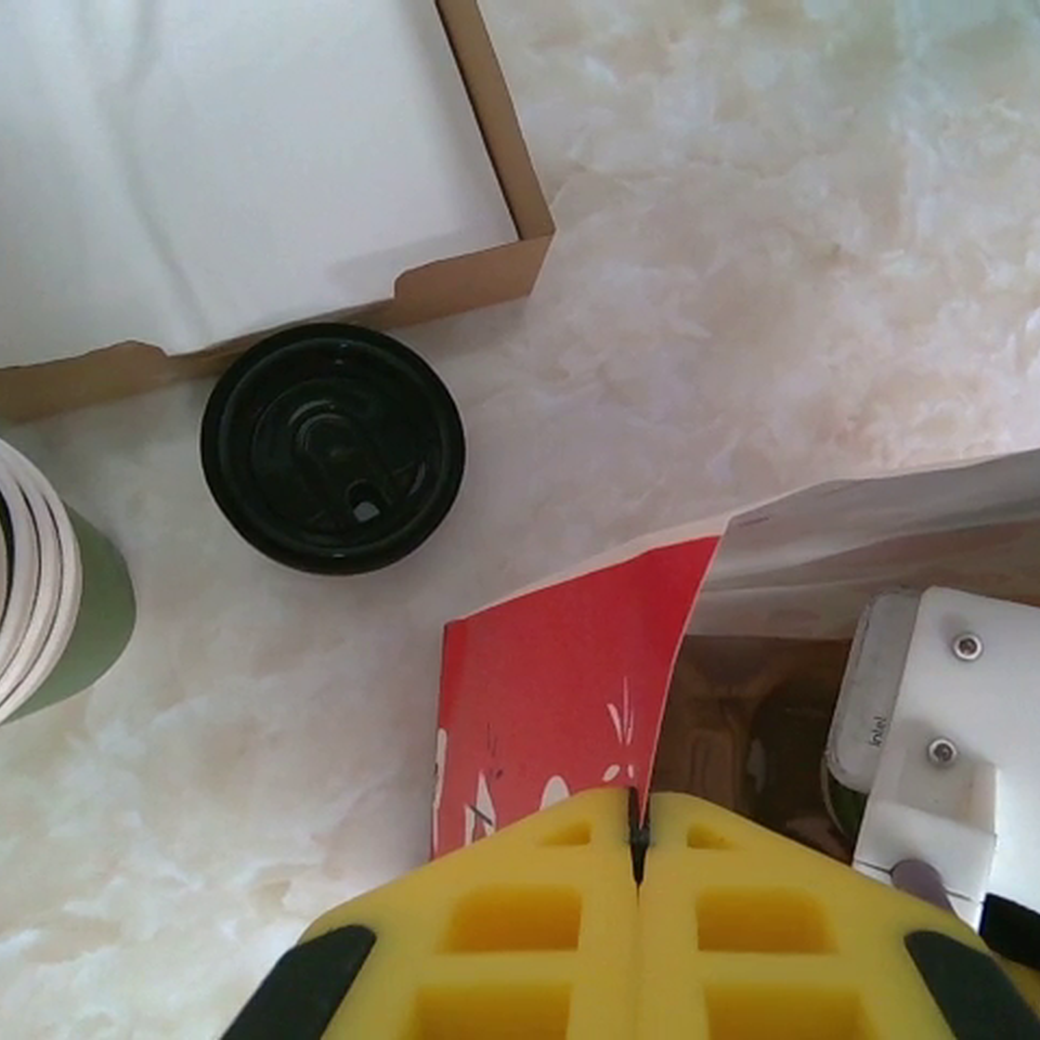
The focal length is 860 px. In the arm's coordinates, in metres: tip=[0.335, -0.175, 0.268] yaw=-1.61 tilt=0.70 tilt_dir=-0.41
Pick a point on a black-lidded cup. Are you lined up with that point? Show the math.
Black-lidded cup: pixel (334, 445)
Going straight down, the gripper lands at: (449, 733)
Offset right in the image ≈ -0.049 m
Offset up in the image ≈ 0.106 m
Image right, in the arm's axes = (cos(yaw), sin(yaw)) = (cos(-1.61), sin(-1.61)) = (-0.039, -0.999)
Image up, in the arm's axes = (-sin(yaw), cos(yaw)) = (0.999, -0.039)
Move = offset right × image right + offset up × image up = -0.049 × (-0.039, -0.999) + 0.106 × (0.999, -0.039) = (0.108, 0.045) m
Target = tip + move = (0.335, -0.175) + (0.108, 0.045) = (0.443, -0.130) m
Length of the move = √(0.108² + 0.045²) = 0.117 m
Lined up (within 0.02 m)? 0.117 ≥ 0.02, so no
